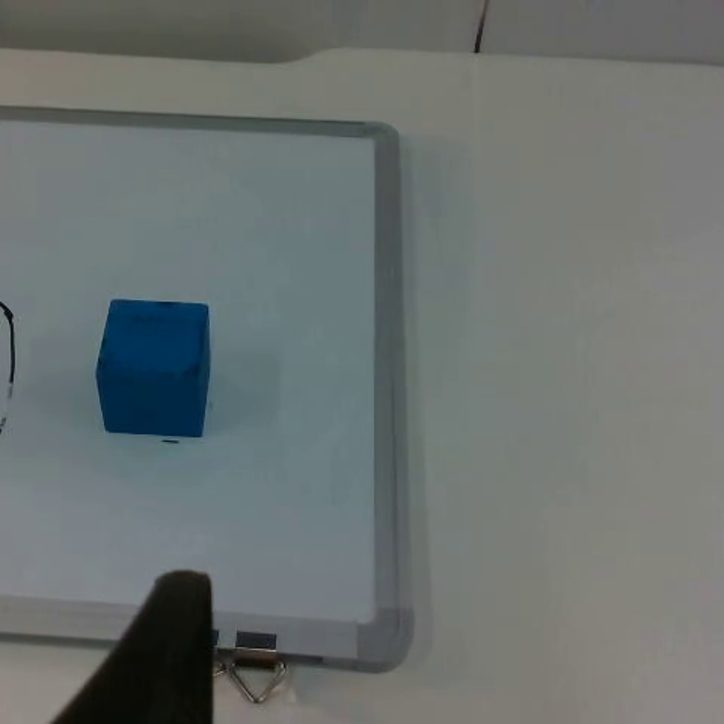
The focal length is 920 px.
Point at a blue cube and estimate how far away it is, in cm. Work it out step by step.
Position in the image: (154, 353)
Edges: (150, 433), (156, 302)
Size in the image = √((156 − 150)² + (433 − 302)²) = 131 px
True size ≈ 6.6 cm
Depth = focal length × true size / size in the image = 920 × 6.6 / 131 = 46.4 cm
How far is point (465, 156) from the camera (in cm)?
61.7
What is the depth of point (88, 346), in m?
0.51
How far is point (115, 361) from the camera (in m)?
0.43
